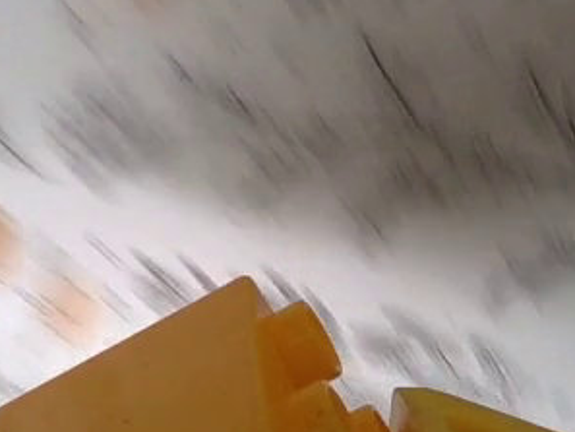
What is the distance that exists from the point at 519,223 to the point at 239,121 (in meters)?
0.061

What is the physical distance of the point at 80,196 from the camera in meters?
0.167

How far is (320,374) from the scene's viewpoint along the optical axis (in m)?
0.086

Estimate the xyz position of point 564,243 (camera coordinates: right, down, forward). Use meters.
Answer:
(0.055, 0.005, 0.164)

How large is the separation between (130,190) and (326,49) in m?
0.052

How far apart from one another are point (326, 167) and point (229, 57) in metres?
0.031

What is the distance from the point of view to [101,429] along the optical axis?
0.076m

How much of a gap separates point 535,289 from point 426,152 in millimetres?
36

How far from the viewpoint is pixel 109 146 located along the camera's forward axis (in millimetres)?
164

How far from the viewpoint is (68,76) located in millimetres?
162

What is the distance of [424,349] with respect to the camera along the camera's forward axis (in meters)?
0.170

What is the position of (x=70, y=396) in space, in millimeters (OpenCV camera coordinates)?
(-25, 21, 86)

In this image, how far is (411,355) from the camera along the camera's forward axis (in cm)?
17.0

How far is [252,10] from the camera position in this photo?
0.157 metres

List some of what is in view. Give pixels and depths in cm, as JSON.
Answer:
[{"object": "small orange plastic building brick", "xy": [165, 427], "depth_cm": 7.2}]
